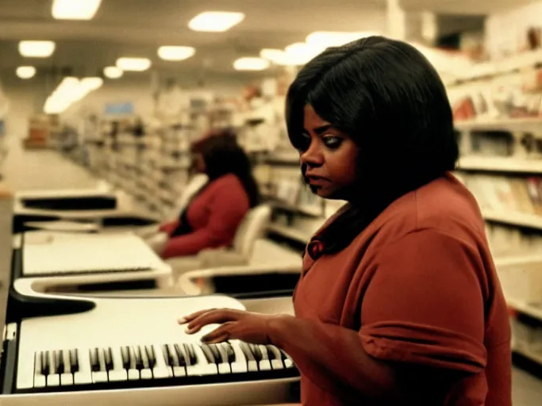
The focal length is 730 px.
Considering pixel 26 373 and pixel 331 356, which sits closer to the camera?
pixel 331 356

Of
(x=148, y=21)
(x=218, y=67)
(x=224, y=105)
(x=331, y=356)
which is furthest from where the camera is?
(x=218, y=67)

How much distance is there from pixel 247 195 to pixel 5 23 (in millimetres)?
4844

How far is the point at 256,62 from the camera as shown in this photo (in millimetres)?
12671

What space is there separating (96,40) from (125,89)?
6.87 meters

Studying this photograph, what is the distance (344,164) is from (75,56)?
1202cm

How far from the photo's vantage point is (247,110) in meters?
8.86

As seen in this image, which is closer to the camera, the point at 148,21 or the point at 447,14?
the point at 447,14

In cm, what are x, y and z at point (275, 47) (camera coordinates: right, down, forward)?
(7, -220, 1038)

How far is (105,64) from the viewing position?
42.6 ft

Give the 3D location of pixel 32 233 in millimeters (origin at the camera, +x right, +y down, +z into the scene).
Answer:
(-1147, 147, 3504)

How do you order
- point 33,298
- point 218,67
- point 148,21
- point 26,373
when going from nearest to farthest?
point 26,373 → point 33,298 → point 148,21 → point 218,67

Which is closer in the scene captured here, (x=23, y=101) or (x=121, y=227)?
(x=121, y=227)

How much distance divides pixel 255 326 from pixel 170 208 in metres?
10.1

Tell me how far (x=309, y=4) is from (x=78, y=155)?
9.61 meters

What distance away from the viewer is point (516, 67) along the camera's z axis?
169 inches

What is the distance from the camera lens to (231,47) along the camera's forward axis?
11179 mm

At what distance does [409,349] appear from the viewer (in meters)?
0.89

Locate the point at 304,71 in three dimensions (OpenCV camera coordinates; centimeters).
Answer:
(5, -19, 108)

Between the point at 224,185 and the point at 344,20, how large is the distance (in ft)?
12.5

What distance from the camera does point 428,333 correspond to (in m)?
0.89

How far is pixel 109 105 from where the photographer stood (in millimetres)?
13987

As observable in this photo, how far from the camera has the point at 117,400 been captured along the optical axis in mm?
1403
